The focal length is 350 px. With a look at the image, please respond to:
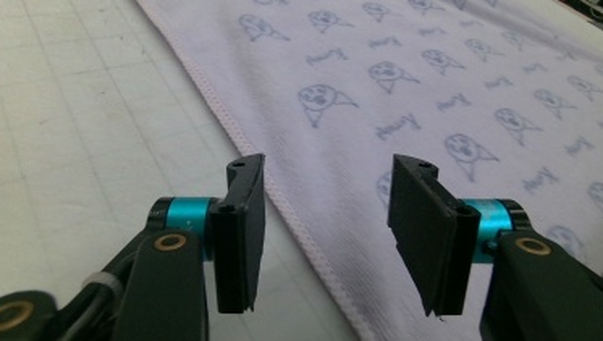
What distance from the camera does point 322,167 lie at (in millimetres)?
149

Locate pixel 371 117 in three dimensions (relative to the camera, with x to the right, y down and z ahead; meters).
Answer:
(0.035, -0.027, 0.180)

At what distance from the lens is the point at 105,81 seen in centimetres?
14.7

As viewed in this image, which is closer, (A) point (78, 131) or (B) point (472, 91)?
(A) point (78, 131)

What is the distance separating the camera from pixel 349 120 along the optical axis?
0.173 m

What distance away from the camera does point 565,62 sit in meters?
0.294

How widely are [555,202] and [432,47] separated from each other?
13.1 centimetres

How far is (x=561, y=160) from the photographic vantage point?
199 millimetres

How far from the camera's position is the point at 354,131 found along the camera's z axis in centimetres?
16.9

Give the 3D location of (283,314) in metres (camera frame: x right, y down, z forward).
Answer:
(-0.005, 0.044, 0.107)

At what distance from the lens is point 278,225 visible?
12.6cm

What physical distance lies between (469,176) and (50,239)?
0.170 metres

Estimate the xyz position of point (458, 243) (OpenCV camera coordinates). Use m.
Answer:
(0.032, 0.015, 0.071)

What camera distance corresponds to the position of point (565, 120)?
0.753 feet

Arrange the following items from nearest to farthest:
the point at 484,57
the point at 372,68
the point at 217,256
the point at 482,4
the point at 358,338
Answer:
the point at 217,256 → the point at 358,338 → the point at 372,68 → the point at 484,57 → the point at 482,4

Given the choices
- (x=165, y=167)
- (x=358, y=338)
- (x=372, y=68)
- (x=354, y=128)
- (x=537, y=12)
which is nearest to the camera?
(x=358, y=338)

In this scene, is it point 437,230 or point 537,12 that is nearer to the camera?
point 437,230

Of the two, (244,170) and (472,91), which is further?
(472,91)

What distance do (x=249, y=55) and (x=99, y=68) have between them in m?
0.072

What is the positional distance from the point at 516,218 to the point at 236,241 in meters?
0.060

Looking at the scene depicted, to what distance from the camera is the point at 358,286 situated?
119mm

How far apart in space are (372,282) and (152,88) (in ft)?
0.396

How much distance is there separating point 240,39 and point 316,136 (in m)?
0.077
